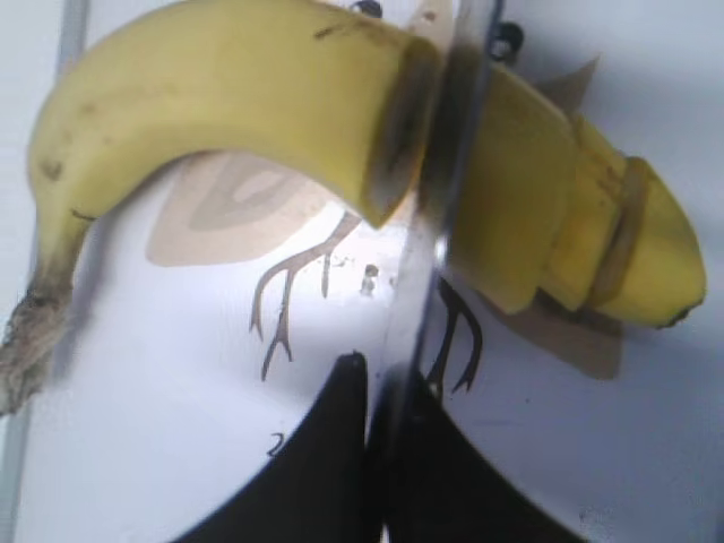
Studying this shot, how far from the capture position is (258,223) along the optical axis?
163mm

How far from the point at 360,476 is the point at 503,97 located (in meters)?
0.08

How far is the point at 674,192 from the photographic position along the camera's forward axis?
0.477 feet

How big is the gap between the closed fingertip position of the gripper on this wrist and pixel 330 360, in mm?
46

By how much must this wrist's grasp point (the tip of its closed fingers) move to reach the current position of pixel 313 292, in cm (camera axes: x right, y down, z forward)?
(-1.8, -2.1, 4.3)

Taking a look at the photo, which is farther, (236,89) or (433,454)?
(236,89)

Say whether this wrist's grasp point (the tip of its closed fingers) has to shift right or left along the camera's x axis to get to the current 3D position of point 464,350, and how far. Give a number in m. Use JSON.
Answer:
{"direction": "right", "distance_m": 0.026}

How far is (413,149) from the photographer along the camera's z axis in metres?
0.13

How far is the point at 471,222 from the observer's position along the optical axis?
12.2 cm

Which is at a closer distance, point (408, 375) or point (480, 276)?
point (408, 375)

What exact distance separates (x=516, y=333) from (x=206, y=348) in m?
0.09

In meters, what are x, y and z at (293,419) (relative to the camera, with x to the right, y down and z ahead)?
(-0.022, 0.050, 0.169)

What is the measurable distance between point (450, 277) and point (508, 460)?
5.5cm

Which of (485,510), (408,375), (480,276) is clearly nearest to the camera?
(485,510)

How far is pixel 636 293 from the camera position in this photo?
0.429 ft

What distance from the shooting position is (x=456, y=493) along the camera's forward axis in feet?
0.23

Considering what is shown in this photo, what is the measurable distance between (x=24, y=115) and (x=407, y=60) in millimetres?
129

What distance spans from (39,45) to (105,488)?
0.464ft

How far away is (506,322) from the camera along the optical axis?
15.5 cm

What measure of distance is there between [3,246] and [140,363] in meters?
0.06

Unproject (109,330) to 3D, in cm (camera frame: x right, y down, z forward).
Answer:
(-8.0, 2.4, 17.4)

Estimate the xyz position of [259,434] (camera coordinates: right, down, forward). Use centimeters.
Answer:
(-3.3, 5.6, 17.1)

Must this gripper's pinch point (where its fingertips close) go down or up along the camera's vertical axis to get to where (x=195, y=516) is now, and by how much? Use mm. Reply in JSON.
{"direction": "down", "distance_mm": 51}

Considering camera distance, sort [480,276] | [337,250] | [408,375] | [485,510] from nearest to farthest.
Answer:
[485,510]
[408,375]
[480,276]
[337,250]

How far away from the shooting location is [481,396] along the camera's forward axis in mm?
159

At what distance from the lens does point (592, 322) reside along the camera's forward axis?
152 mm

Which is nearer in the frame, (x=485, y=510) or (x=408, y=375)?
(x=485, y=510)
